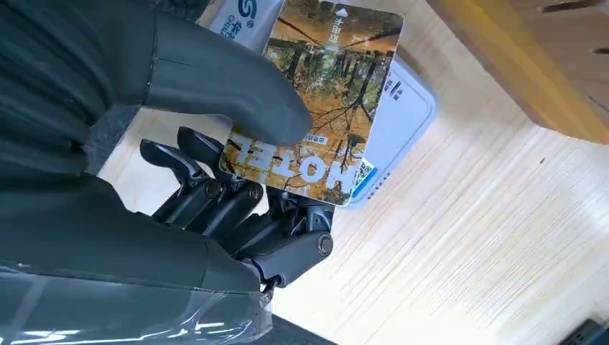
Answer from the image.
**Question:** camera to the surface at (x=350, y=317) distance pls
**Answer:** 24.9 cm.

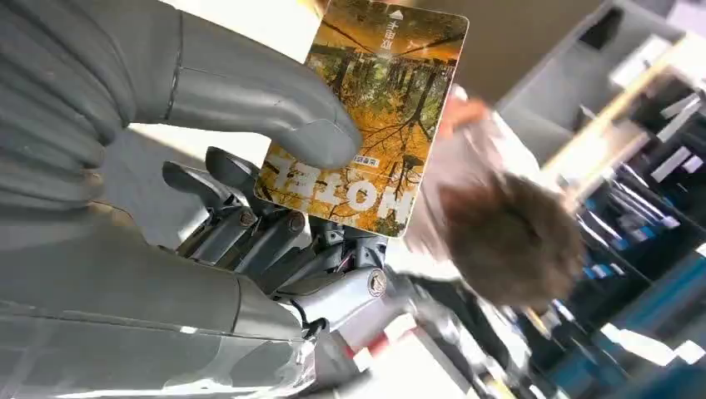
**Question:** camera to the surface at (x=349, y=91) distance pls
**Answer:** 12.5 cm.

